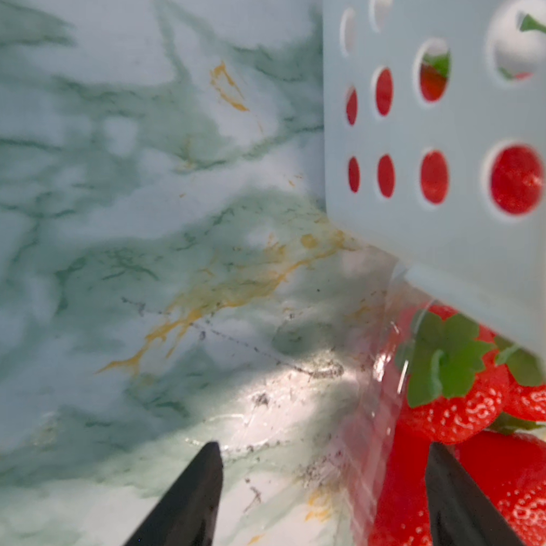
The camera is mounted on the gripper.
Q: The strawberry seen at column 513, row 466: lateral and vertical shift needed to align the TCP? Use a full sentence.
A: Relative to where the gripper currently aims, the strawberry seen at column 513, row 466 lies 2.7 in right and 1.2 in down.
